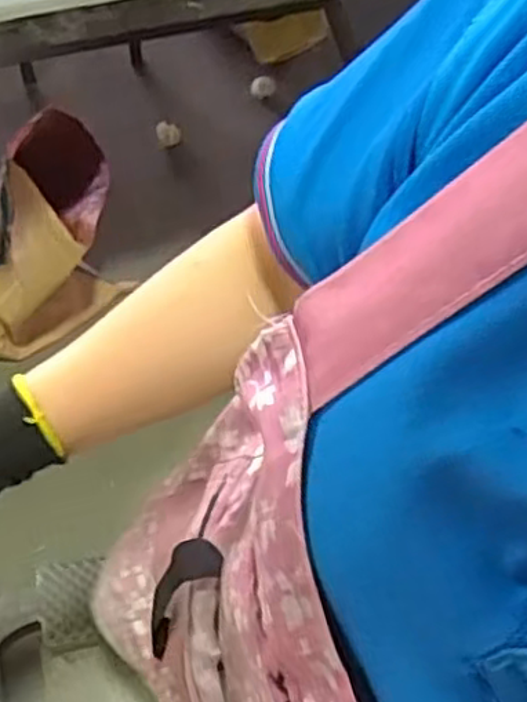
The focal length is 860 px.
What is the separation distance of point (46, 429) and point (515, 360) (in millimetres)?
278

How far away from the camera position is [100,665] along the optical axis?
4.532 feet

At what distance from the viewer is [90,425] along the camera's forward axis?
443 millimetres

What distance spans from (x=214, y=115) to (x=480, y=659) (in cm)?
184.8

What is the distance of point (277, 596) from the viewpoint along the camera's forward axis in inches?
10.65

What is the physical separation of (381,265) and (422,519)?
74 mm

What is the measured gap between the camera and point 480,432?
22.0 centimetres

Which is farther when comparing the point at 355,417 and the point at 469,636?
the point at 355,417

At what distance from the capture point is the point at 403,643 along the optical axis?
0.23 meters

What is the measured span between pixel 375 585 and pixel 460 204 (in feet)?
0.35

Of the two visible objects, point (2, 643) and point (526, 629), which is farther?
point (2, 643)

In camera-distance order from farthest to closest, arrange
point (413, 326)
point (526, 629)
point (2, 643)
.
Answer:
point (2, 643)
point (413, 326)
point (526, 629)

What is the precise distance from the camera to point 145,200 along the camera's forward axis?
1.91 metres

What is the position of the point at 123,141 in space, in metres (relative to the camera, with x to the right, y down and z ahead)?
(-0.315, -0.464, 1.900)

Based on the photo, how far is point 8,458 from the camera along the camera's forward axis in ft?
1.47

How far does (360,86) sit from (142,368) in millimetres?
178

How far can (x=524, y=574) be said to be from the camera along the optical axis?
8.57 inches

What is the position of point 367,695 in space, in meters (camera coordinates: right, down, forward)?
(0.028, 0.096, 0.238)

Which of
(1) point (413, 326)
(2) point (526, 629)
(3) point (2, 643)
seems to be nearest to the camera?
(2) point (526, 629)

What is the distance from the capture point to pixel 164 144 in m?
1.93

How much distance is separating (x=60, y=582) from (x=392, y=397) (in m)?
1.17

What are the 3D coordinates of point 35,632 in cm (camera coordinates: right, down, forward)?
(-36.6, 45.2, 133.3)
